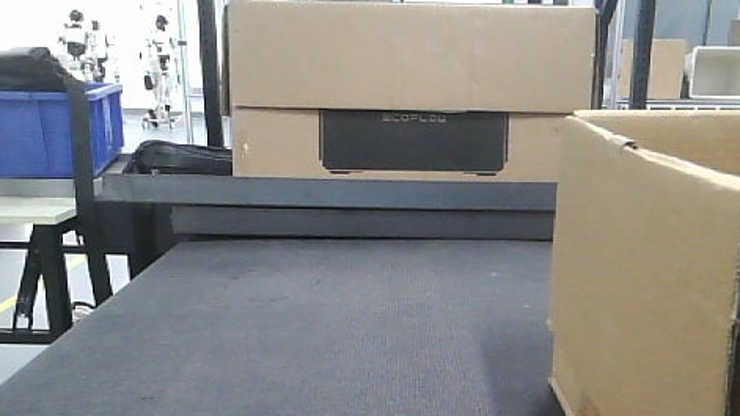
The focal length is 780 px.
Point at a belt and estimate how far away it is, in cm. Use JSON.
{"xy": [266, 379], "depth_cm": 59.3}
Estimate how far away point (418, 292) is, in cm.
79.6
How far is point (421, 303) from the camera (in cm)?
76.2
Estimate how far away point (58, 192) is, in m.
1.54
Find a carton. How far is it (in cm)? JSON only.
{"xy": [723, 379], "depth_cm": 26.4}
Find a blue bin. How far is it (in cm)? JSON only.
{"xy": [16, 127], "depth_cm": 149.9}
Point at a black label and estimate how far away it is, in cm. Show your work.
Pixel: (413, 142)
Edge pixels: (320, 140), (506, 143)
Size in the image = √((506 - 320)² + (143 - 140)²) = 186 px
Real size ≈ 24.2 cm
Depth = focal length × real size / size in the image = 780 × 24.2 / 186 = 101.5 cm
